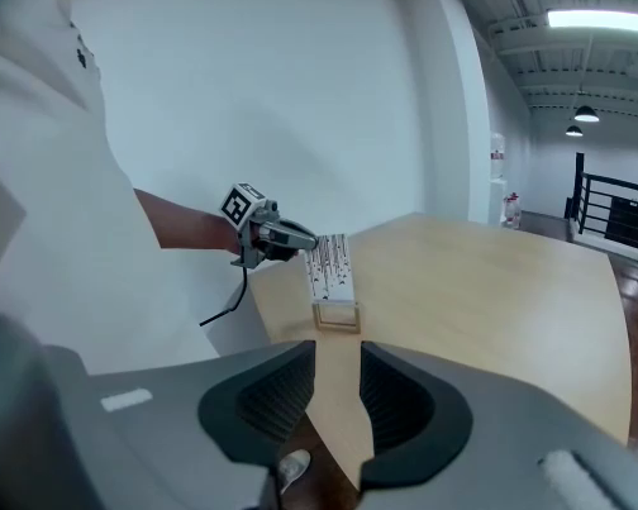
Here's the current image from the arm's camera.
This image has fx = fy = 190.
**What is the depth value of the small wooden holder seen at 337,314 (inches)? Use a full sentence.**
Along the camera's viewing axis, the small wooden holder seen at 337,314 is 16.2 in out.

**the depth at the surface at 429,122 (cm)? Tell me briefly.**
The depth of the surface at 429,122 is 98.1 cm.

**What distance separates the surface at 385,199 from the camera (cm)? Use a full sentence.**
From where the picture was taken, the surface at 385,199 is about 96.7 cm away.

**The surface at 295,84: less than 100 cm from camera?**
yes

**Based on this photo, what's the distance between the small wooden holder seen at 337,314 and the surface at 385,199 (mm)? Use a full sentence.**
Going straight from the small wooden holder seen at 337,314 to the surface at 385,199 covers 773 mm.

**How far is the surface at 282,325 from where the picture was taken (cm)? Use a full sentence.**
From where the picture was taken, the surface at 282,325 is about 44.3 cm away.

